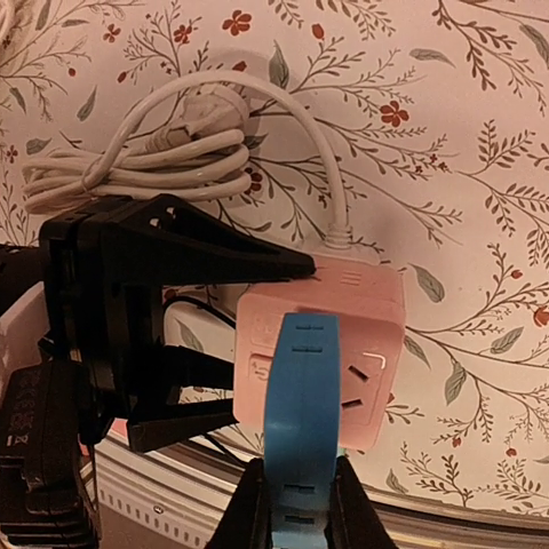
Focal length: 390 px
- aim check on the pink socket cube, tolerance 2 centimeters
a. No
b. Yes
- a. No
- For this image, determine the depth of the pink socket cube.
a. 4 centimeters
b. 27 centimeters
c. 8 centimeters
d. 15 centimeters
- d. 15 centimeters
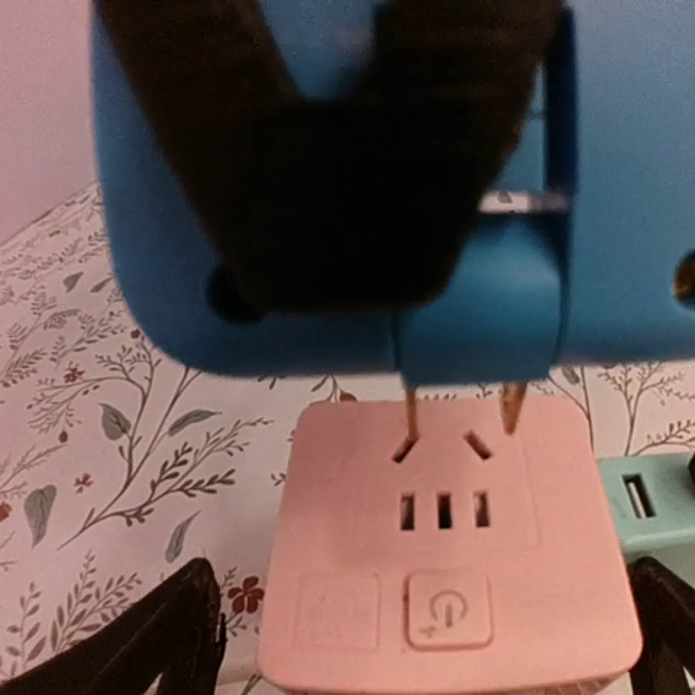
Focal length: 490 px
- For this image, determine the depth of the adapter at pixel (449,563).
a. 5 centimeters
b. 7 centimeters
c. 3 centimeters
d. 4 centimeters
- b. 7 centimeters
